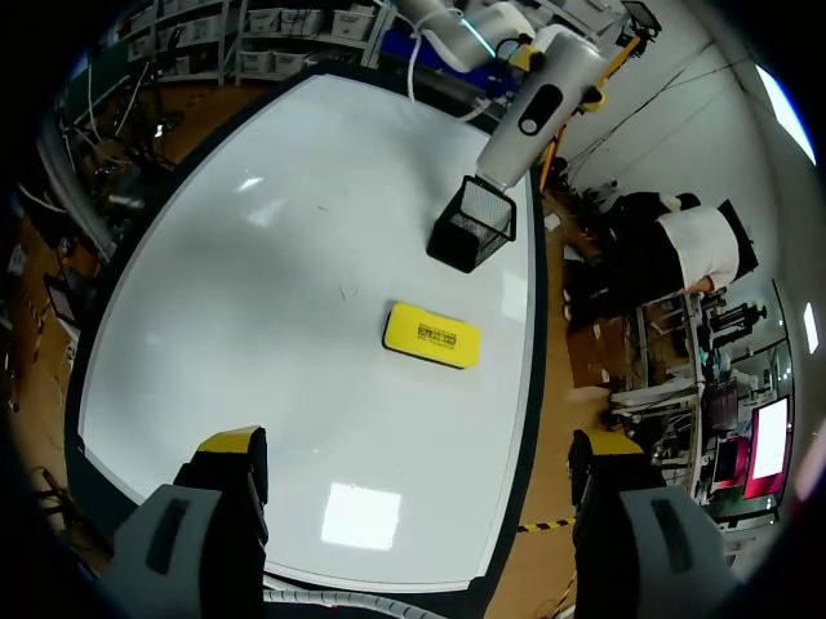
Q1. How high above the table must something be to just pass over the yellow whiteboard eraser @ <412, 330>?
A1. 24 millimetres

